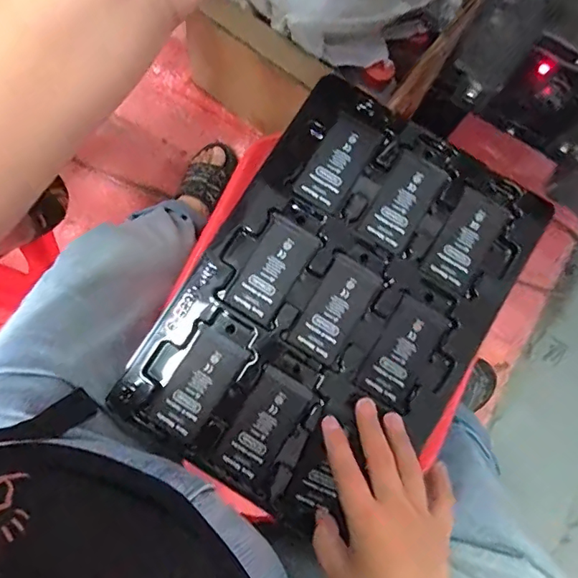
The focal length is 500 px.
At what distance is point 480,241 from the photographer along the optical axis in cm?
41.2

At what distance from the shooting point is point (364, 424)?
0.360 metres

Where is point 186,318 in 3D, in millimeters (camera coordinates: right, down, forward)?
(-81, 23, 390)

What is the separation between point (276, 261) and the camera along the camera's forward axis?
0.403m

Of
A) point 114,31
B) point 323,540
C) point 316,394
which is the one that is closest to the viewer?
point 114,31

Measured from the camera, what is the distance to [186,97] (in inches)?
37.64

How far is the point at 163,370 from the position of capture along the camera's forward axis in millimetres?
388

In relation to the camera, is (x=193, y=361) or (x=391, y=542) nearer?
(x=391, y=542)

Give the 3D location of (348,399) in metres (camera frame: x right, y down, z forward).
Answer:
(0.047, 0.087, 0.387)

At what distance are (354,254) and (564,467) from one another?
2.624ft

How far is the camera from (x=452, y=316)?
0.398 meters

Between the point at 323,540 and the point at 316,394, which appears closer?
the point at 323,540

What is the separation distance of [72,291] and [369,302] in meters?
0.283

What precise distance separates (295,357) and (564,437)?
0.801m

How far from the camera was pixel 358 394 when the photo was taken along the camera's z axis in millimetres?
389

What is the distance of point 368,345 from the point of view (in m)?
0.398

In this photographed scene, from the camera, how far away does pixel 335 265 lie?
1.323ft

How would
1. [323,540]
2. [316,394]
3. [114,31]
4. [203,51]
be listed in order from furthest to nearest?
[203,51], [316,394], [323,540], [114,31]

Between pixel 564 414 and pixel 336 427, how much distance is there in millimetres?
798

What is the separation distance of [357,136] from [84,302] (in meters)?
0.298

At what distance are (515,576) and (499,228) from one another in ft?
1.040

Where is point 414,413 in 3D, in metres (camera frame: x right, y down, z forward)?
(0.099, 0.098, 0.389)

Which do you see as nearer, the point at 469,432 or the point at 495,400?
the point at 469,432
